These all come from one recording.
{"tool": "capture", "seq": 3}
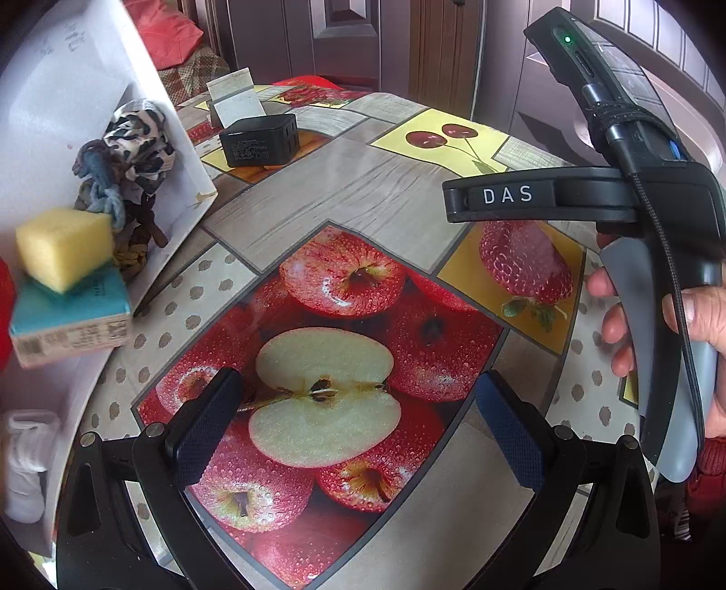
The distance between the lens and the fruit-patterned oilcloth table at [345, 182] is 191 mm.
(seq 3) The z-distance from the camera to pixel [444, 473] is 88 mm.
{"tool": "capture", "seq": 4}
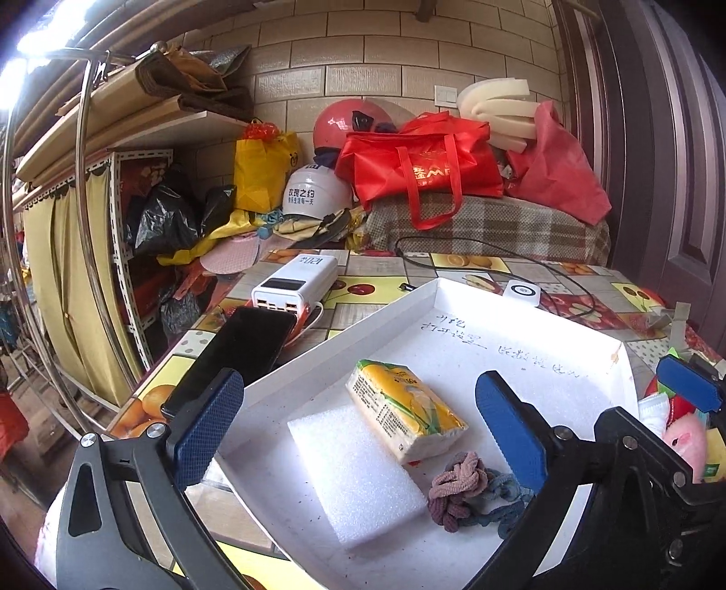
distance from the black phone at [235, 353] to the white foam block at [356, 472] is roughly 148 mm
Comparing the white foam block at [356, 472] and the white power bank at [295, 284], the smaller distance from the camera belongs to the white foam block.
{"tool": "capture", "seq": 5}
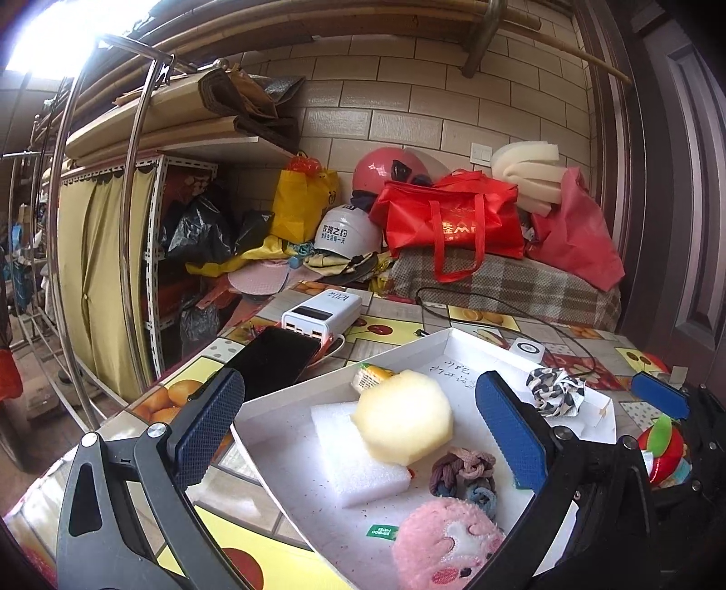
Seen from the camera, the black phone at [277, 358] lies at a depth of 273 mm.
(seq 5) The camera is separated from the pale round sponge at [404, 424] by 159 mm.
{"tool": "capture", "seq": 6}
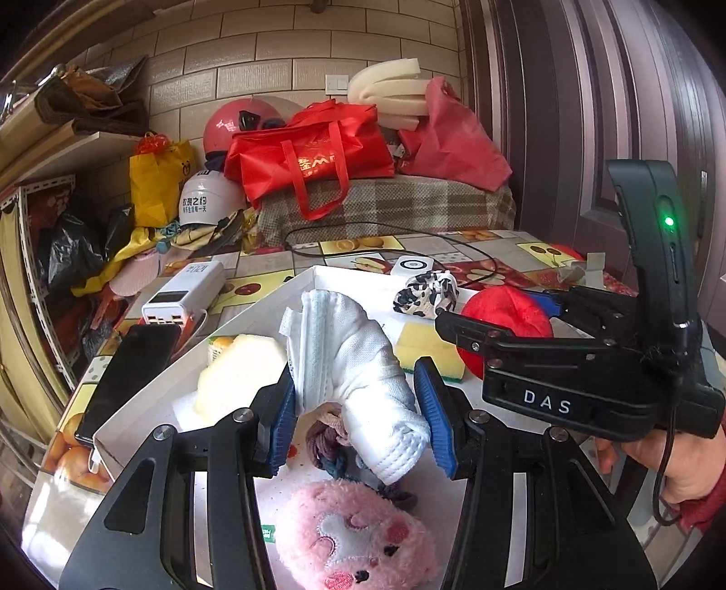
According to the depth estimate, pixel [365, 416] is 97 mm from the camera.
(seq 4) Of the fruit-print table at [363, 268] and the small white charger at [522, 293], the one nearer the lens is the small white charger.
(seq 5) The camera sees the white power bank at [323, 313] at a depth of 366 mm.
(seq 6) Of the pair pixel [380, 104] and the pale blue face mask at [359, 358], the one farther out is pixel [380, 104].
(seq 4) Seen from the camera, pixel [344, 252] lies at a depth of 540 mm.
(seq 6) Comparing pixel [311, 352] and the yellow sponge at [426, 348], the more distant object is the yellow sponge at [426, 348].
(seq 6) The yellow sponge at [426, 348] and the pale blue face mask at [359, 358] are 132 mm apart.
